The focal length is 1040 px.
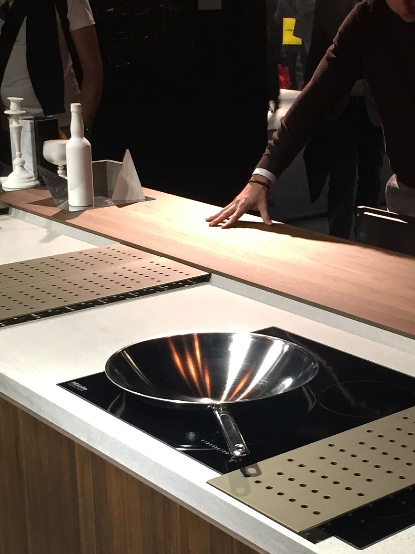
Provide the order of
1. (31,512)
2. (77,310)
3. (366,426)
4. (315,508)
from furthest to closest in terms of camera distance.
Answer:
(77,310), (31,512), (366,426), (315,508)

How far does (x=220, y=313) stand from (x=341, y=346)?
0.28 meters

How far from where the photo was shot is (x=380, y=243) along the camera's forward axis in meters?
3.09

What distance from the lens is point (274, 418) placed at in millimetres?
1454

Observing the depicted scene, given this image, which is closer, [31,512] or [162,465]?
[162,465]

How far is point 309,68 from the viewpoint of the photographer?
482 centimetres

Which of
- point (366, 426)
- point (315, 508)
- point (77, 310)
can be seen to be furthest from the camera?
point (77, 310)

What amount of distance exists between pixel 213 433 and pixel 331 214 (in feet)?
12.7

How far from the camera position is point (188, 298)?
205cm

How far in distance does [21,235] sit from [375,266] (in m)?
0.93

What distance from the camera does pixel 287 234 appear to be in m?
2.54

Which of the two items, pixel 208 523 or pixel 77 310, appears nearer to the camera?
pixel 208 523

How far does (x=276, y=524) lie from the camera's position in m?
1.15

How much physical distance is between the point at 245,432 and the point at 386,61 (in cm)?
194

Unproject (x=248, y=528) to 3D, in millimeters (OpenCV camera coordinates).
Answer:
(48, 291, 1191)

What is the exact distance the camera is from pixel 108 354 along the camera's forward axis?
1755 mm

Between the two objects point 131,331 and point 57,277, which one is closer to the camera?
point 131,331

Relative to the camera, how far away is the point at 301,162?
619 centimetres

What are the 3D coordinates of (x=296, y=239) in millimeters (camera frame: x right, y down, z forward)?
(214, -90, 2479)

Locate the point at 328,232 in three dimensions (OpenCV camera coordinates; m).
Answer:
(0.65, -0.24, 5.55)

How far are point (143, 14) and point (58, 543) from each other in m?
3.06

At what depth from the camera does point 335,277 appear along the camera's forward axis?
2.12 meters

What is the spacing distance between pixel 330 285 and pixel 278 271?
0.50 ft
